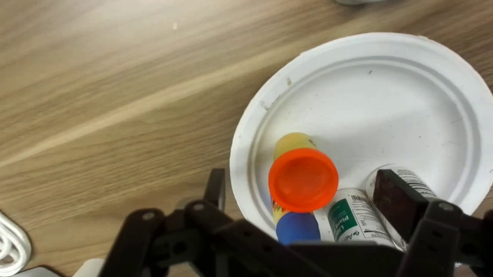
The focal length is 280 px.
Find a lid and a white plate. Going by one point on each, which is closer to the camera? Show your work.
Lid: pixel (303, 177), depth ≈ 19.6 cm
White plate: pixel (387, 98), depth ≈ 23.0 cm
Comparison: 19.6 < 23.0
Closer: lid
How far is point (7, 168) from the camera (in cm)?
27.5
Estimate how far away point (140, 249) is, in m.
0.090
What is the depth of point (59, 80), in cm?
23.9
